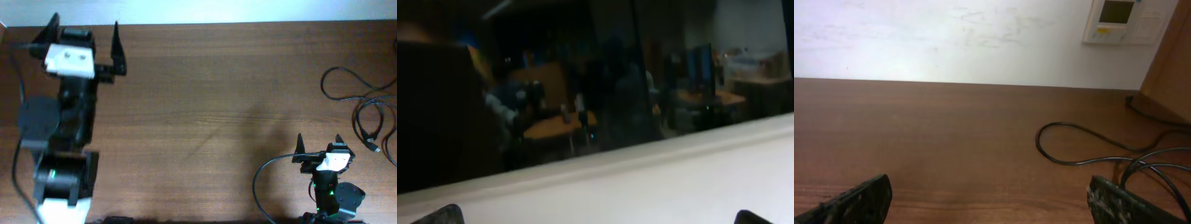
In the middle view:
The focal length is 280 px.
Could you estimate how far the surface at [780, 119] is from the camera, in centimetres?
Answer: Somewhere near 54.7cm.
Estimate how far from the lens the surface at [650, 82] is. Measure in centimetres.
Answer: Looks like 61.4cm.
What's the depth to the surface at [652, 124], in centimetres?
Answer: 62.8cm, roughly.
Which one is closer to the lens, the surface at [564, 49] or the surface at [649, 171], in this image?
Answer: The nearer one is the surface at [649, 171].
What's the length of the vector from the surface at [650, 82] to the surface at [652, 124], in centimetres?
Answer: That's roughly 9.3cm.
